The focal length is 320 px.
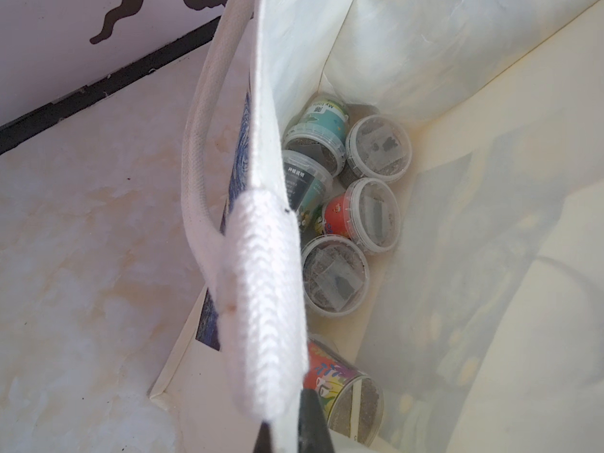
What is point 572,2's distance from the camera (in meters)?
0.22

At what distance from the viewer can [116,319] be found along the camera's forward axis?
29.9 cm

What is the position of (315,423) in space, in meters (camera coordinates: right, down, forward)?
(0.003, 0.045, 0.079)

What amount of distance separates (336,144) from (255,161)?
0.24 meters

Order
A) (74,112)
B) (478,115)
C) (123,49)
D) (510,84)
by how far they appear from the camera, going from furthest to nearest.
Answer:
1. (123,49)
2. (74,112)
3. (478,115)
4. (510,84)

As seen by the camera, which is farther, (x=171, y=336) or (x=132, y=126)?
(x=132, y=126)

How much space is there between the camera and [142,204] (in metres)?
0.33

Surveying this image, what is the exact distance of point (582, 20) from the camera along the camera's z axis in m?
0.22

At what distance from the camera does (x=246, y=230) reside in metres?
0.07

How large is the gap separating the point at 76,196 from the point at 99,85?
0.14 meters

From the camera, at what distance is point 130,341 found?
0.30 metres

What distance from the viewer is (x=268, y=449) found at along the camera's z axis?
6.9 centimetres

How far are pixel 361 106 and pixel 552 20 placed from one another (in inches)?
5.96

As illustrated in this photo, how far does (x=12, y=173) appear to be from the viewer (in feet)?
1.03

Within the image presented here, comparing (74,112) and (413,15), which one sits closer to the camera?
(413,15)

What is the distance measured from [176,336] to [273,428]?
0.27 m

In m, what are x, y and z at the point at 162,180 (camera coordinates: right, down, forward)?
(-0.152, -0.047, 0.345)

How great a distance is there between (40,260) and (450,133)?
40.4 centimetres

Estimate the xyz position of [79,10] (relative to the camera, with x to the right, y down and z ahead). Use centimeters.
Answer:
(-22.6, -20.5, 32.0)

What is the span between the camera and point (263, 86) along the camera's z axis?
8.6cm

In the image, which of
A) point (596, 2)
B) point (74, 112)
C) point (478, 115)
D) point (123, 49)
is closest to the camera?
point (596, 2)

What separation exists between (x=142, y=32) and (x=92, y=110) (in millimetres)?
111

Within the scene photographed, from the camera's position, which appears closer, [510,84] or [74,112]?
[510,84]
